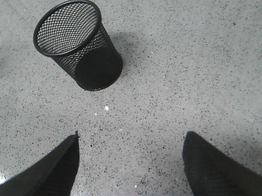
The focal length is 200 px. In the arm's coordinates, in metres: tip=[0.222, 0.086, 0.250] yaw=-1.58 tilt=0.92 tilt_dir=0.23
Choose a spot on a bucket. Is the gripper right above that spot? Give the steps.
Bucket: at (78, 45)
Where the gripper would land: (169, 176)
Offset right in the picture ~ -0.069 m
Offset up in the picture ~ 0.128 m
Picture right, in the arm's axes = (cos(yaw), sin(yaw)) = (cos(-1.58), sin(-1.58)) = (-0.009, -1.000)
Picture up, in the arm's axes = (-sin(yaw), cos(yaw)) = (1.000, -0.009)
Move = offset right * picture right + offset up * picture up = -0.069 * (-0.009, -1.000) + 0.128 * (1.000, -0.009) = (0.129, 0.068) m
New position = tip + move = (0.222, 0.086) + (0.129, 0.068) = (0.351, 0.154) m
Distance to move = sqrt(0.129**2 + 0.068**2) = 0.146 m
Lined up (within 0.02 m)? 0.146 >= 0.02, so no
